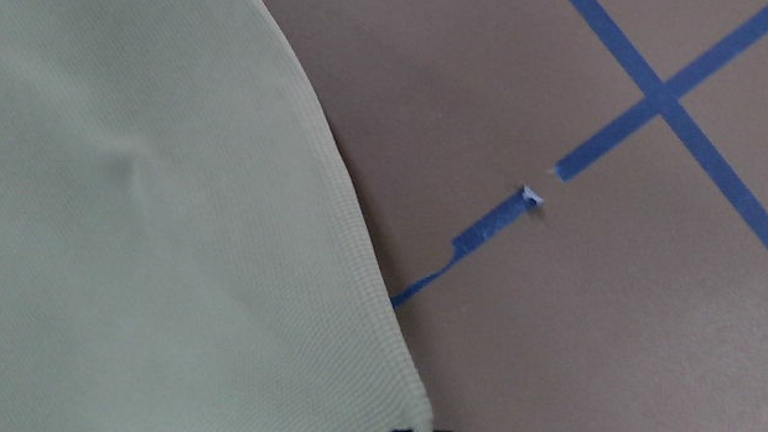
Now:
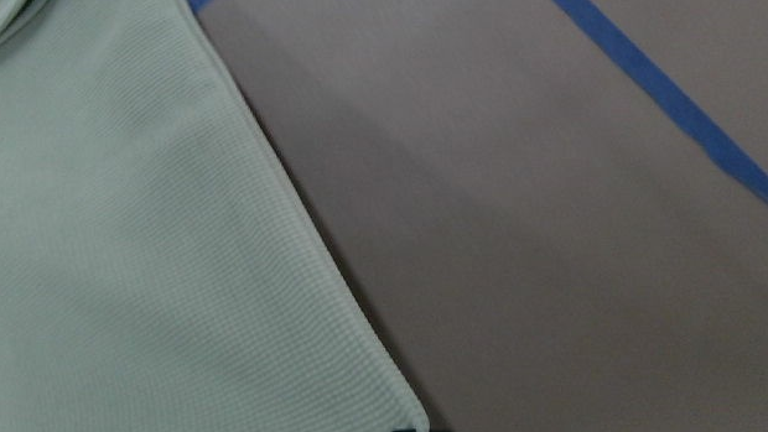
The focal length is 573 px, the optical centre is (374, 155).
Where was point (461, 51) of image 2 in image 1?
out of view
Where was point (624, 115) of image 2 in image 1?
out of view
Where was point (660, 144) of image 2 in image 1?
out of view
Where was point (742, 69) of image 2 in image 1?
out of view
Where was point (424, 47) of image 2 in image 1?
out of view
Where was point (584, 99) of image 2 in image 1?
out of view
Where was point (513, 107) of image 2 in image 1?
out of view
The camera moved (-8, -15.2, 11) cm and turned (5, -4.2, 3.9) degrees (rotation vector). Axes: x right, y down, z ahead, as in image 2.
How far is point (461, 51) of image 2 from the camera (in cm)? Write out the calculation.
Match in image 1: out of view, so can't triangulate
Estimated depth ≈ 22.4 cm
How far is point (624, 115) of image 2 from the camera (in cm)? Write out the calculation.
Match in image 1: out of view, so can't triangulate
Estimated depth ≈ 20.9 cm
